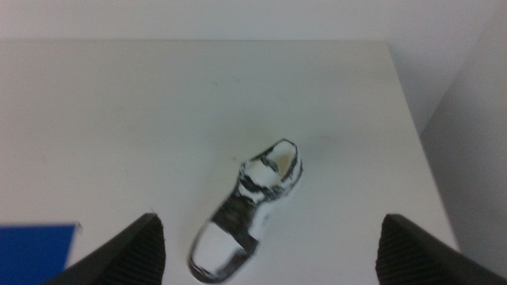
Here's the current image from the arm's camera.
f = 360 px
1. What is the distance between the camera and the shoe seen at <247, 210> in inches? Just the number.
13
2. In this wrist-cam shot, is the shoe seen at <247, 210> right of the fingers? Yes or no?
no
